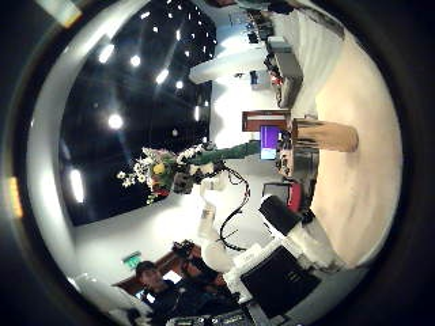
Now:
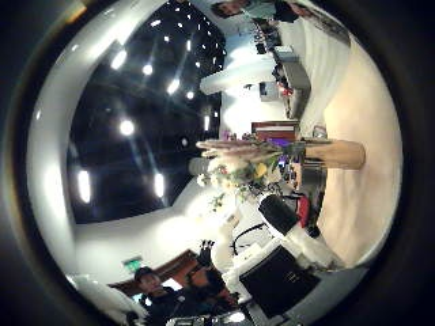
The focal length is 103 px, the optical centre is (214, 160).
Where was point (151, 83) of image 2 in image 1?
[139, 74]
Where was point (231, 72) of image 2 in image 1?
[222, 61]
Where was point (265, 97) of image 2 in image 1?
[256, 86]
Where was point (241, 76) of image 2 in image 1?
[231, 65]
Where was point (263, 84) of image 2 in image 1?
[253, 73]
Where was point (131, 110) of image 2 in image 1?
[119, 103]
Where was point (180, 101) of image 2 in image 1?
[169, 91]
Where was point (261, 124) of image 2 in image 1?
[252, 113]
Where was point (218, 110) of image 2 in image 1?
[208, 99]
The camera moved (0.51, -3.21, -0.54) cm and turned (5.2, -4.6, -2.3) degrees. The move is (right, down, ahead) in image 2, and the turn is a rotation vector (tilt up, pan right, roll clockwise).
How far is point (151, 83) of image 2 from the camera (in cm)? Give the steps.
Same point in image 1: (139, 74)
Lens distortion: too large to triangulate
Estimated depth ≈ 211.5 cm
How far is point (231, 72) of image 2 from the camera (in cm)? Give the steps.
Same point in image 1: (222, 61)
Lens distortion: too large to triangulate
Estimated depth ≈ 295.4 cm
